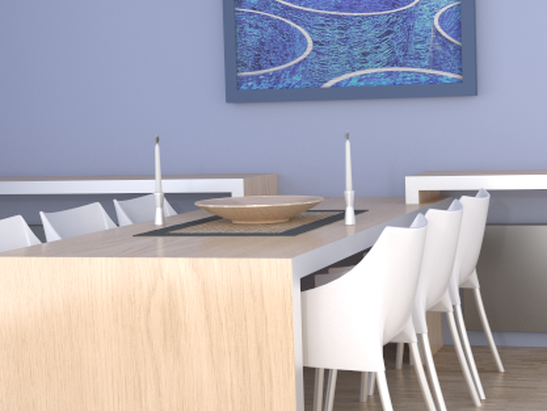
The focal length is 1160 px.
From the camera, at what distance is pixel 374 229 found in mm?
4167

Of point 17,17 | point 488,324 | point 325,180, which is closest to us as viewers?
point 488,324

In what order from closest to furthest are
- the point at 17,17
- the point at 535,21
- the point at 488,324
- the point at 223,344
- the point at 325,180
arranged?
the point at 223,344, the point at 488,324, the point at 535,21, the point at 325,180, the point at 17,17

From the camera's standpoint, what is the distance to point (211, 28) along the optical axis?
5.86 meters

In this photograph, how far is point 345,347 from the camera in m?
3.45

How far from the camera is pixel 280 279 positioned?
3.34 meters

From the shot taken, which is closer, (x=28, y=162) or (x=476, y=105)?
(x=476, y=105)

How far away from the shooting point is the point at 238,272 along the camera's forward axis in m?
3.38

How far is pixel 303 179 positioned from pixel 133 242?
1.95 metres

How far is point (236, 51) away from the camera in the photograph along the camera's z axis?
5.75 metres

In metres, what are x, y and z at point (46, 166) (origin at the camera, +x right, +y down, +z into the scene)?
(-1.18, -0.21, 6.24)

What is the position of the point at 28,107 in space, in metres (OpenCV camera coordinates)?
(-1.28, -0.52, 6.25)

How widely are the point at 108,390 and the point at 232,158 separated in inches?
97.4

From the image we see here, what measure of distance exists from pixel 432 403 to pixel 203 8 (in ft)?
9.04

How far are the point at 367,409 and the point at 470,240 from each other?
77 centimetres

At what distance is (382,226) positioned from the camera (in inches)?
168

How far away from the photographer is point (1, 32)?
627cm

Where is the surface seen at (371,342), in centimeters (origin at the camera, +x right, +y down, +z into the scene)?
(29, 40, 343)

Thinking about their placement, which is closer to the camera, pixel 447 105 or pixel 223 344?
pixel 223 344

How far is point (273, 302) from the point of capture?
3352 mm

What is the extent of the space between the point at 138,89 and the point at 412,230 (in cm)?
286

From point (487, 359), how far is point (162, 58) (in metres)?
2.23

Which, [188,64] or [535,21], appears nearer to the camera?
[535,21]
